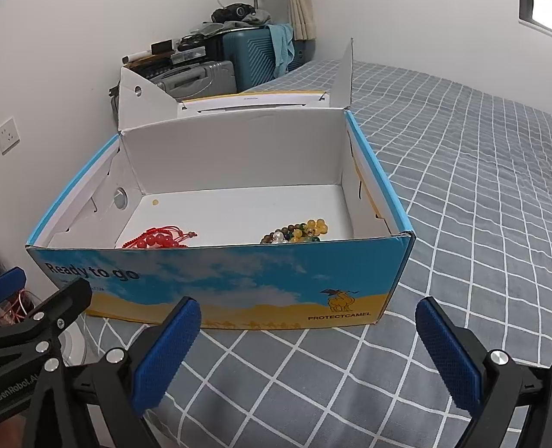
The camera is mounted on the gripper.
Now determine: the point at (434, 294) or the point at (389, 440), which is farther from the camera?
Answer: the point at (434, 294)
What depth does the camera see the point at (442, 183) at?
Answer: around 38.1 cm
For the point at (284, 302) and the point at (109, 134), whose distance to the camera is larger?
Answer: the point at (109, 134)
